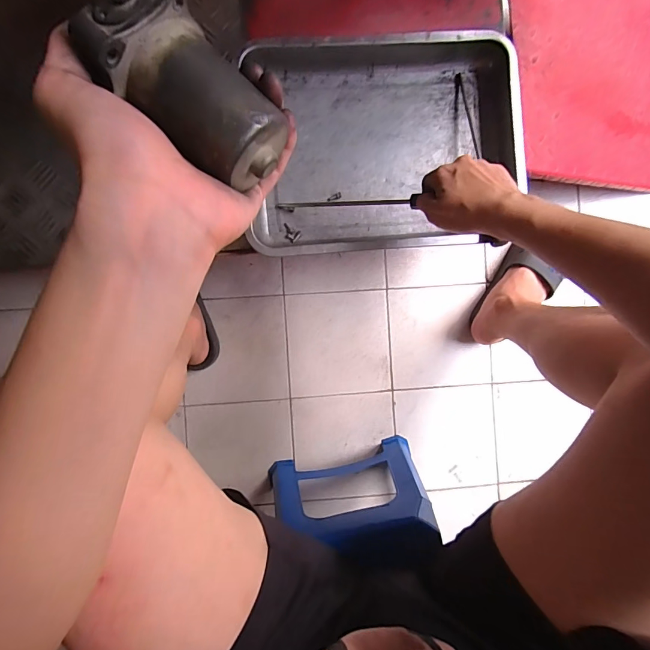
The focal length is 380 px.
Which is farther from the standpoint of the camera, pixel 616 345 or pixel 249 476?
pixel 249 476

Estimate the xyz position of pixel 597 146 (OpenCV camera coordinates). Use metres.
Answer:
(0.474, -0.311, 0.668)

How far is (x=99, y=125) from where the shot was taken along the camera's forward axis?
0.154m

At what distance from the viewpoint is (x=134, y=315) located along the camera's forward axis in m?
0.169

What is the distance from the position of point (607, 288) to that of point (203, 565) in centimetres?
35.0

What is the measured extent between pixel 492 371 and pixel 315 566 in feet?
1.755

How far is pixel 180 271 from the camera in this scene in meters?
0.172

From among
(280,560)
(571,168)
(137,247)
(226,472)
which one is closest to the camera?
(137,247)

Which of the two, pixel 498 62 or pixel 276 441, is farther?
pixel 276 441

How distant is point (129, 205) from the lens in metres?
0.158

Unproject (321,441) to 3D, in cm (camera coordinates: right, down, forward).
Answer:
(-0.6, 22.5, 74.3)

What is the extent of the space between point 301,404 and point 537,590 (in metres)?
0.480

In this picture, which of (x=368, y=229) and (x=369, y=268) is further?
(x=369, y=268)

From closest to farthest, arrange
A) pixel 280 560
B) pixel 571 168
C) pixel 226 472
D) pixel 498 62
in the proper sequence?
pixel 280 560 < pixel 498 62 < pixel 571 168 < pixel 226 472

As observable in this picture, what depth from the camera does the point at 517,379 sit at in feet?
2.458

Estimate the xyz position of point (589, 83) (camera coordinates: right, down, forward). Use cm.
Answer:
(45.4, -41.5, 66.0)

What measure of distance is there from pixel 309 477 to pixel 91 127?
0.696 metres

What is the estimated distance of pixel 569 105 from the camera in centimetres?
63.4

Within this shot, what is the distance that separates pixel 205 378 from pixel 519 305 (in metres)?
0.564

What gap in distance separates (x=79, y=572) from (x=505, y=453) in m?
0.764

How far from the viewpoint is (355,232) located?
567 millimetres

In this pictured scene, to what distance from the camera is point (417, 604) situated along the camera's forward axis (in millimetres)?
384

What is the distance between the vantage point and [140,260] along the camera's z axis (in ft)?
0.533
